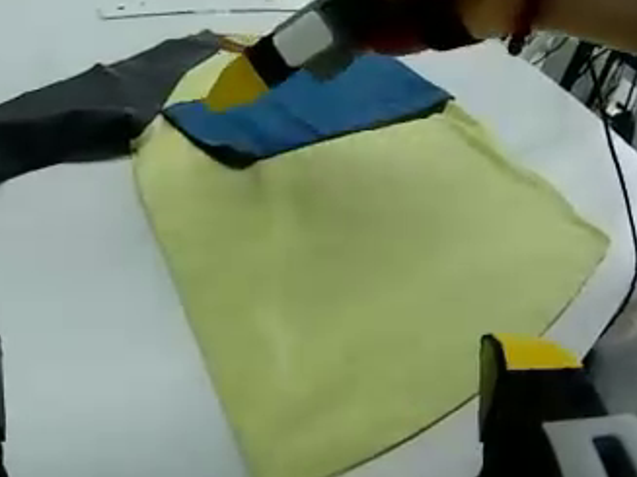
Query: What's the camera depth reading for the surface at column 262, row 18 in mm? No need to be exact.
Result: Depth: 496 mm.
Query: Would the surface at column 526, row 90 be more than 400 mm from the camera in this shot?
Result: Yes.
Query: Taking the surface at column 314, row 341 as the closer one, how much farther is the surface at column 324, row 150 in mm? No need to be exact.
Result: Depth difference is 110 mm.
Query: Does the surface at column 445, row 119 fall at a range of less than 240 mm from the camera?
Result: No.
Query: Depth to the surface at column 84, row 398, please. (Unit: mm) No need to be exact.
Result: Estimated at 155 mm.
Query: The surface at column 404, row 433 is how far from the camera in mm? No need to be exact.
Result: It's about 188 mm away.
